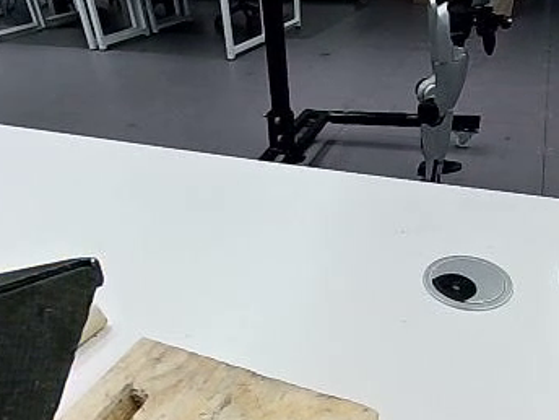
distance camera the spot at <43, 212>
46.4 cm
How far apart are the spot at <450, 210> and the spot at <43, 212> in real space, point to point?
35.4 cm
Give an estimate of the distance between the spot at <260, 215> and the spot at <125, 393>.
20.4 cm
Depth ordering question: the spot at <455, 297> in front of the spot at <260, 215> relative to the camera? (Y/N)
Y
